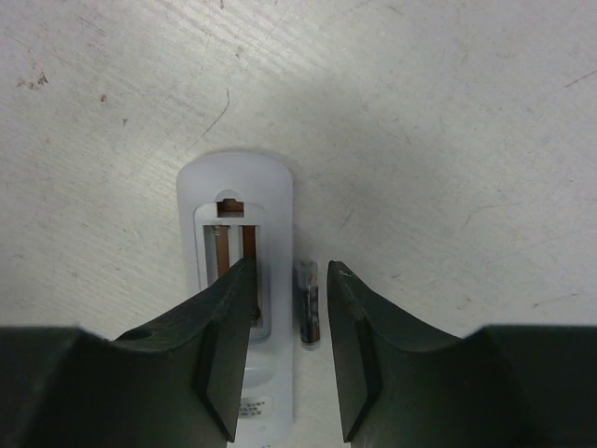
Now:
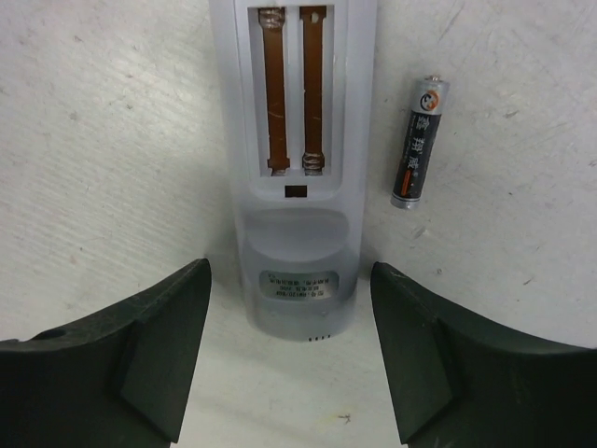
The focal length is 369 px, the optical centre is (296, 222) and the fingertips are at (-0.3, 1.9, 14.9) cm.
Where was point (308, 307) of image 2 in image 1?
[250, 424]
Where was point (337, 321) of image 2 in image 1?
[275, 434]
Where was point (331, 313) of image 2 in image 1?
[269, 427]
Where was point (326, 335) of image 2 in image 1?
[266, 445]
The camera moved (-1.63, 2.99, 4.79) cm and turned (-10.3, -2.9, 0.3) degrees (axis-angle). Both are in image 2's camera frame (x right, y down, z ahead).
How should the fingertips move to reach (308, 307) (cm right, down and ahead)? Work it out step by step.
Match in image 1: (250, 424)
Lens distortion: small
With the camera's turn undone = (250, 424) rotated by (10.3, 2.9, -0.3) degrees = (272, 344)
Disparity in y = 344 - 307 = 37 px
Pixels from centre = 344 - 222 = 122 px
Depth = (focal length * move down - pixels from centre * move ahead) / disparity = (369 * 2.99 - 122 * 4.79) / 37 = (1103.31 - 584.38) / 37 = 518.93 / 37 = 14.0 cm
Right of the camera = (x - centre x) * depth / focal length = (308 - 296) * 14.0 / 369 = 0.5 cm
Down from the camera = (y - centre y) * depth / focal length = (307 - 222) * 14.0 / 369 = 3.2 cm
Offset = (right, down, depth) - fingertips = (0.5, 3.2, 14.0) - (-0.3, 1.9, 14.9) = (0.8, 1.3, -0.9) cm
Between the fingers? yes
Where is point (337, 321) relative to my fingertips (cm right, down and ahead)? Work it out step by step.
Match in image 1: (275, 434)
Lens distortion: small
With the camera's turn undone = (275, 434) rotated by (10.3, 2.9, -0.3) degrees = (296, 353)
Disparity in x = 296 - 337 = -41 px
Pixels from centre = 296 - 296 = 0 px
Depth = (focal length * move right - pixels from centre * move ahead) / disparity = (369 * (-1.63) - 0 * 4.79) / (-41) = (-601.47 - 0) / (-41) = -601.47 / (-41) = 14.7 cm
Right of the camera = (x - centre x) * depth / focal length = (337 - 296) * 14.7 / 369 = 1.6 cm
Down from the camera = (y - centre y) * depth / focal length = (321 - 222) * 14.7 / 369 = 3.9 cm
Offset = (right, down, depth) - fingertips = (1.6, 3.9, 14.7) - (-0.3, 1.9, 14.9) = (1.9, 2.0, -0.2) cm
Between the fingers? maybe
